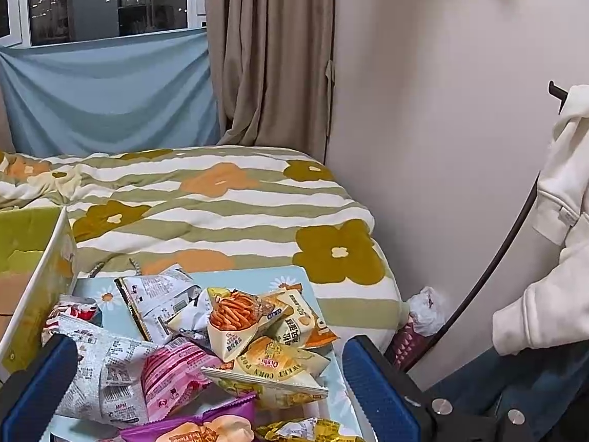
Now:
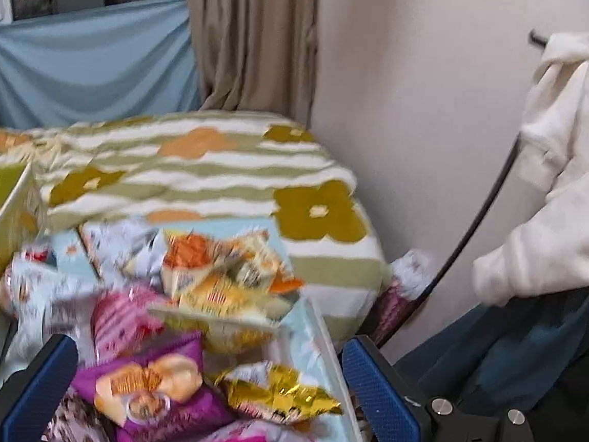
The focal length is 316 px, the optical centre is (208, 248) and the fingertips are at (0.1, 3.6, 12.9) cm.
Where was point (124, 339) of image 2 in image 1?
[175, 396]
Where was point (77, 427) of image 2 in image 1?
out of view
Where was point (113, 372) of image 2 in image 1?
[171, 431]
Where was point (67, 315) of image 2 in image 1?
[121, 376]
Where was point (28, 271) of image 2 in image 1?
[77, 330]
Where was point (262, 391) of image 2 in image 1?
out of view
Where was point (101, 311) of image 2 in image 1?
[151, 369]
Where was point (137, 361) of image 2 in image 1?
[193, 421]
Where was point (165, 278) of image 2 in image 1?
[212, 336]
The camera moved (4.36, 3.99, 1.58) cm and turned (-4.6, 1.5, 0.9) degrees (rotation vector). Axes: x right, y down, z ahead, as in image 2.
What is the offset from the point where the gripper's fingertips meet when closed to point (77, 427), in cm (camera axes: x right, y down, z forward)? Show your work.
Match in image 1: out of view, so can't triangulate
Depth by eye ≈ 22.4 cm
Right of the camera ≈ -11.3 cm
Down from the camera ≈ 15.5 cm
From the fingertips = (right, down, depth) - fingertips = (-11.3, 15.5, 22.4) - (0.1, 3.6, 12.9) = (-11.4, 11.9, 9.5) cm
Is that point where the fingertips would close? no
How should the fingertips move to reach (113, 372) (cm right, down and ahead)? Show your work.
Match in image 1: (171, 431)
Lens distortion: too large to triangulate
Depth by eye ≈ 25.0 cm
Right of the camera ≈ -8.3 cm
Down from the camera ≈ 10.7 cm
From the fingertips = (right, down, depth) - fingertips = (-8.3, 10.7, 25.0) - (0.1, 3.6, 12.9) = (-8.4, 7.1, 12.1) cm
Is that point where the fingertips would close? no
